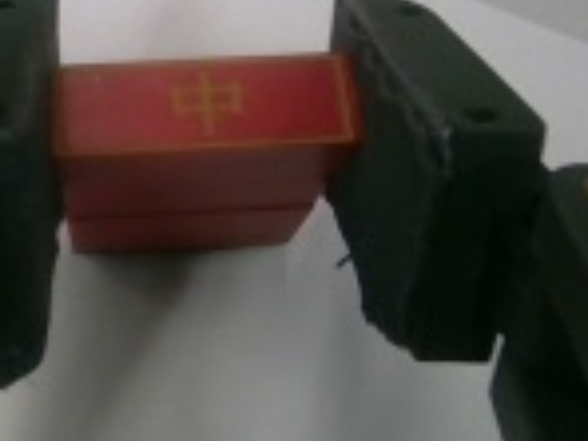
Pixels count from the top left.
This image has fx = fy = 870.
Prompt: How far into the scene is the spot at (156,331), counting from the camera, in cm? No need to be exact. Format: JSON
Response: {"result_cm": 13}

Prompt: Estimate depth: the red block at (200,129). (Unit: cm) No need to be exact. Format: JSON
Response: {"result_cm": 8}

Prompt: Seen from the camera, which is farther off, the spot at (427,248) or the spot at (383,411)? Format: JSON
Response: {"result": "spot at (383,411)"}

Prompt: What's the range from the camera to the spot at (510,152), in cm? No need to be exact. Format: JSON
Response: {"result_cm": 8}

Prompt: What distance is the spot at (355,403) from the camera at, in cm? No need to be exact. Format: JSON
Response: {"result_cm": 13}

